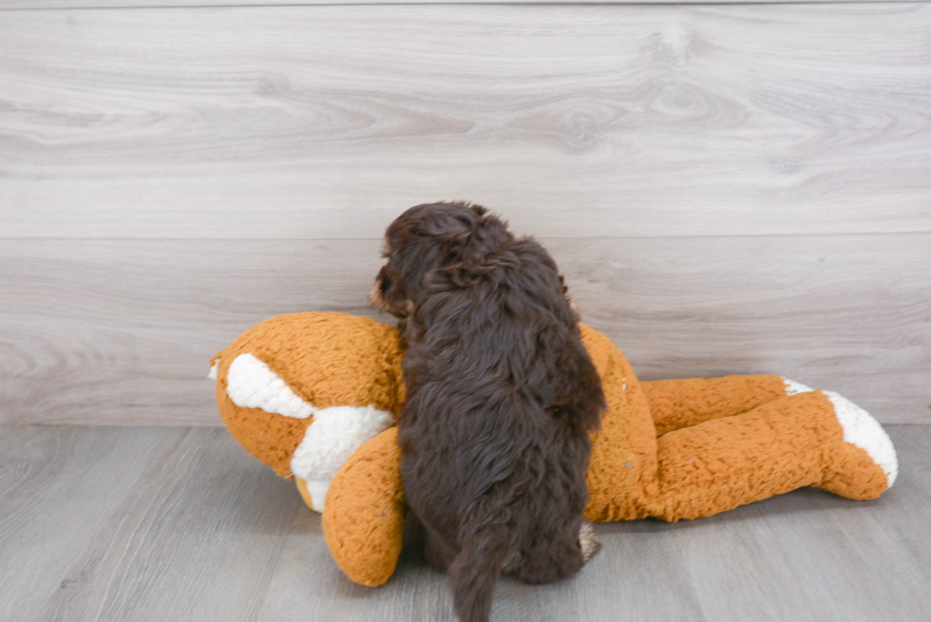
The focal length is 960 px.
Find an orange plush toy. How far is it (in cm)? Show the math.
Position in the image: (634, 456)
Edges: (220, 408), (895, 456)
Apparent size = √((895 − 220)² + (456 − 408)²) = 677 px
Real size ≈ 63.0 cm
Distance = focal length × real size ÷ apparent size = 960 × 63.0 ÷ 677 = 89.3 cm
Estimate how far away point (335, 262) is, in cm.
101.7
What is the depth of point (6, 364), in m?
1.08
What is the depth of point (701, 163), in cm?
97.9
